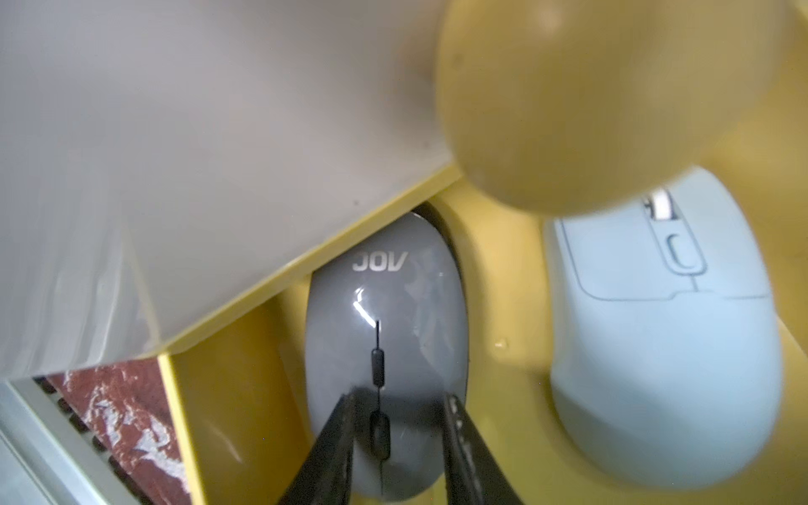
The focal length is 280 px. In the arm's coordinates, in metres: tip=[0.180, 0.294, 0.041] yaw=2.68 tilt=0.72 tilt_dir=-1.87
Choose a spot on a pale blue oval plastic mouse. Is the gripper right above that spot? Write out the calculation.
Pale blue oval plastic mouse: pixel (666, 376)
Spot straight below the gripper: (399, 410)
Error right in the image ≈ 0.080 m
Error up in the image ≈ 0.013 m
Image right, in the arm's axes = (cos(yaw), sin(yaw)) = (cos(2.68), sin(2.68)) = (-0.895, 0.445)
Image up, in the arm's axes = (-sin(yaw), cos(yaw)) = (-0.445, -0.895)
Move = error right × image right + error up × image up = 0.080 × (-0.895, 0.445) + 0.013 × (-0.445, -0.895) = (-0.077, 0.024) m
New position = tip + move = (0.180, 0.294) + (-0.077, 0.024) = (0.103, 0.318) m
Length of the move = √((-0.077)² + 0.024²) = 0.081 m
Lined up (within 0.02 m)? 0.081 ≥ 0.02, so no
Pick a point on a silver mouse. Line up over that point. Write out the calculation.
Silver mouse: pixel (385, 316)
Spot straight below the gripper: (399, 410)
Error right in the image ≈ -0.004 m
Error up in the image ≈ 0.028 m
Image right, in the arm's axes = (cos(yaw), sin(yaw)) = (cos(2.68), sin(2.68)) = (-0.895, 0.445)
Image up, in the arm's axes = (-sin(yaw), cos(yaw)) = (-0.445, -0.895)
Move = error right × image right + error up × image up = -0.004 × (-0.895, 0.445) + 0.028 × (-0.445, -0.895) = (-0.009, -0.027) m
New position = tip + move = (0.180, 0.294) + (-0.009, -0.027) = (0.171, 0.267) m
Length of the move = √((-0.009)² + (-0.027)²) = 0.028 m
Lined up already (within 0.02 m)? 0.028 ≥ 0.02, so no
